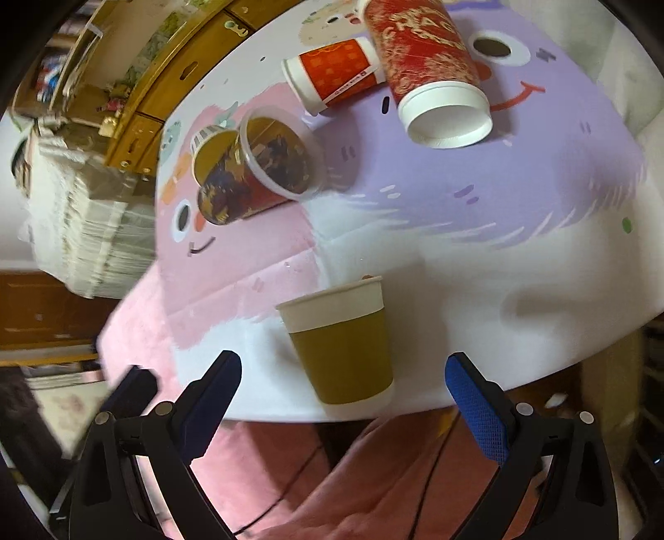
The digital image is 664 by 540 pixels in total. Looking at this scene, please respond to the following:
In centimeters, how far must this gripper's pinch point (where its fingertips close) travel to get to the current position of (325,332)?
2.5

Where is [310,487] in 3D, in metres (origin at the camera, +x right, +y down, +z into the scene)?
(-0.102, 0.640, 0.620)

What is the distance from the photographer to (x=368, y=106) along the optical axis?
20.3cm

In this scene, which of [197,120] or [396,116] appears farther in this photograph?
[197,120]

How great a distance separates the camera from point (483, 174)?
0.532ft

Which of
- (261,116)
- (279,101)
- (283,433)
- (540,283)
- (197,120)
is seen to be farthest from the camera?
(283,433)

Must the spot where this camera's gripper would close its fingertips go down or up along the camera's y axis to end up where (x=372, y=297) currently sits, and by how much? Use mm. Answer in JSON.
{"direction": "up", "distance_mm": 29}

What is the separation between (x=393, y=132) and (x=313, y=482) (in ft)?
2.966

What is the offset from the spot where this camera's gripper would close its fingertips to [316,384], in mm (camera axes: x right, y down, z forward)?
(-18, 30, 35)

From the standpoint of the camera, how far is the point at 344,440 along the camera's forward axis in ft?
2.883

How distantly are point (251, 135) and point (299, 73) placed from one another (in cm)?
7.6

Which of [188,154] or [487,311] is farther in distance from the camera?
[188,154]

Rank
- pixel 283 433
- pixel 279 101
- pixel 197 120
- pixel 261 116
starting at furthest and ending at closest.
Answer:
1. pixel 283 433
2. pixel 197 120
3. pixel 279 101
4. pixel 261 116

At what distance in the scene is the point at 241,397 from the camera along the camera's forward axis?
27.9 centimetres

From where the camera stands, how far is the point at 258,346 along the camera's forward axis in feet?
0.859

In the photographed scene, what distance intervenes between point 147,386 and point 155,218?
1397 mm

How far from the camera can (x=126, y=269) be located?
138.8 centimetres

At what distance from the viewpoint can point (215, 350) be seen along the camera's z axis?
0.984ft

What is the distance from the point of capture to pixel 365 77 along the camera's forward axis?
6.73 inches

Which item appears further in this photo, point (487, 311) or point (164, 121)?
point (164, 121)

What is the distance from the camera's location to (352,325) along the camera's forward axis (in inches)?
5.88

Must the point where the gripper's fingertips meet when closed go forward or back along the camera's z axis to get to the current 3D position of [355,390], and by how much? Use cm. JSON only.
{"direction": "forward", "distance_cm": 2.7}

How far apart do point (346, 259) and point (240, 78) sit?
386mm

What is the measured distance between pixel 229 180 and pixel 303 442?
791 mm

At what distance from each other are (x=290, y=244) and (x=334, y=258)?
2.00 inches

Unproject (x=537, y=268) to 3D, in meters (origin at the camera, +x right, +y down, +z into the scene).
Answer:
(0.143, -0.013, 0.147)

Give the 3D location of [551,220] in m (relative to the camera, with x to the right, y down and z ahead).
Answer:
(0.158, -0.049, 0.139)
